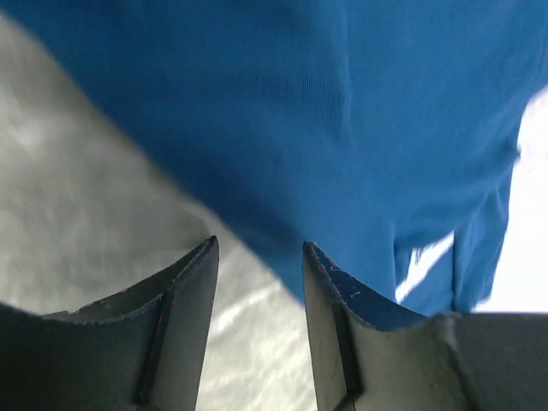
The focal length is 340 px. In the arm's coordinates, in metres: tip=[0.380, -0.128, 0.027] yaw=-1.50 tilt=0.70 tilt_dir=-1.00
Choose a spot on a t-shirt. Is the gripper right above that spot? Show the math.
T-shirt: at (348, 126)
Spot straight below the gripper: (244, 233)
Error right in the picture ≈ 0.058 m
Error up in the picture ≈ 0.041 m
Picture right, in the arm's axes = (cos(yaw), sin(yaw)) = (cos(-1.50), sin(-1.50)) = (0.071, -0.997)
Picture up, in the arm's axes = (-sin(yaw), cos(yaw)) = (0.997, 0.071)
Move = error right × picture right + error up × picture up = 0.058 × (0.071, -0.997) + 0.041 × (0.997, 0.071) = (0.045, -0.055) m
Goal = tip + move = (0.380, -0.128) + (0.045, -0.055) = (0.425, -0.183) m
Distance to move = √(0.045² + (-0.055)²) = 0.071 m
Lined up (within 0.02 m)? 0.071 ≥ 0.02, so no
